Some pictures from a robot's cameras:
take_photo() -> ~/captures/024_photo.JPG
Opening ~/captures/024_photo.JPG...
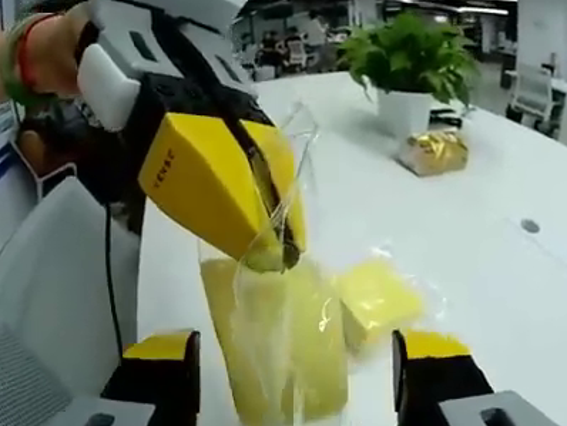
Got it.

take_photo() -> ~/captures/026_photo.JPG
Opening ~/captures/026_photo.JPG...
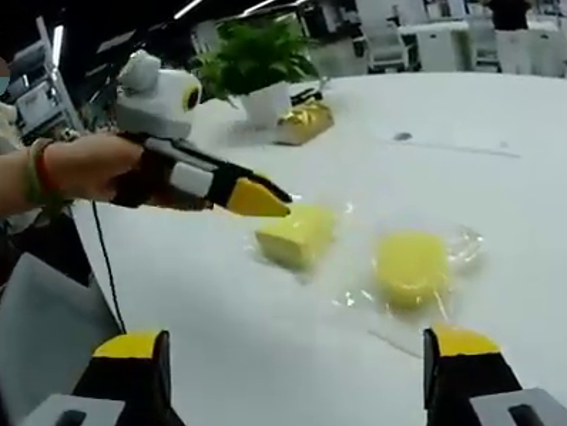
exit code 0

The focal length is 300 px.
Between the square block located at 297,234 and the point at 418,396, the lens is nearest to the point at 418,396.
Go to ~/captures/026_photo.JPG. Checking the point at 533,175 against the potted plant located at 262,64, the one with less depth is the point at 533,175.
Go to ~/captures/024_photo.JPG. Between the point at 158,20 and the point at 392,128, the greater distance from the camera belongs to the point at 392,128.
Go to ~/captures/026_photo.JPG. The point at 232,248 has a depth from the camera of 45 cm.
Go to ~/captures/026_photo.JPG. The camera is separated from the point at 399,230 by 36 cm.
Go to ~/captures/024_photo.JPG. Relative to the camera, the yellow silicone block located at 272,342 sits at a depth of 9 cm.
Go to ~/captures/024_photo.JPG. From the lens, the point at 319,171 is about 61 cm away.
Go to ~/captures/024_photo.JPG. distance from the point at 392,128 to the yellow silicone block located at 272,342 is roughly 76 cm
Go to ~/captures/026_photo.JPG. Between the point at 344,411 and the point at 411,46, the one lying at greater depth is the point at 411,46.
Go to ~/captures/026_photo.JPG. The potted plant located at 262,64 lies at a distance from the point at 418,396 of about 81 cm.
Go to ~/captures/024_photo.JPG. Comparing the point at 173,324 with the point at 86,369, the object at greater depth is the point at 173,324.
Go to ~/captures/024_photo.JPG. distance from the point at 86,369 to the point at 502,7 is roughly 620 cm
